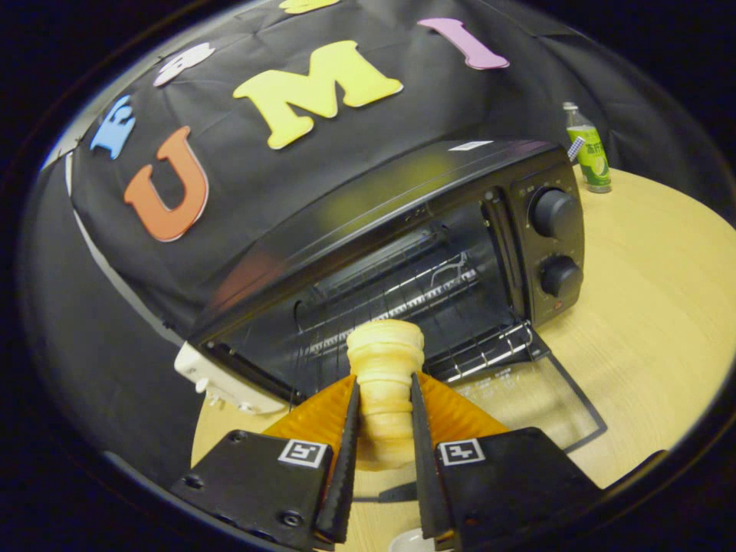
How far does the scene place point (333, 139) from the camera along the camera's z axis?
1.531ft

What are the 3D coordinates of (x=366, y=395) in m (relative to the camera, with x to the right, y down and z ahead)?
(-0.002, 0.073, 0.119)

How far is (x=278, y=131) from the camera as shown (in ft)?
1.49

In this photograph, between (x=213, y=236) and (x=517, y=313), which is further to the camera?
(x=213, y=236)

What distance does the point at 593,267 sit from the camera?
20.9 centimetres

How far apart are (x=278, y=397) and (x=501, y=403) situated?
20.6 centimetres

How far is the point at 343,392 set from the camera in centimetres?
12.0

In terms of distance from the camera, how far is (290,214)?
1.738 ft

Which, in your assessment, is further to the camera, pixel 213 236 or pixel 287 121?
pixel 213 236

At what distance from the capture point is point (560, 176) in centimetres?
11.0

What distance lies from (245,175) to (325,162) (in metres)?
0.19

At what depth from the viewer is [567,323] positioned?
186 millimetres

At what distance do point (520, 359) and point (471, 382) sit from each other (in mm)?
53

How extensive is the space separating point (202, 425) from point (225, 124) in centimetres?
77.5

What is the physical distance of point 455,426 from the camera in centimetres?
7.9

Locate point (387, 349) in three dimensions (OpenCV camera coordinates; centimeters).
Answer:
(1.2, 5.2, 14.7)

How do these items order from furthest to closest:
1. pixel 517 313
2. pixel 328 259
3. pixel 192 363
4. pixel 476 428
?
pixel 192 363
pixel 517 313
pixel 328 259
pixel 476 428
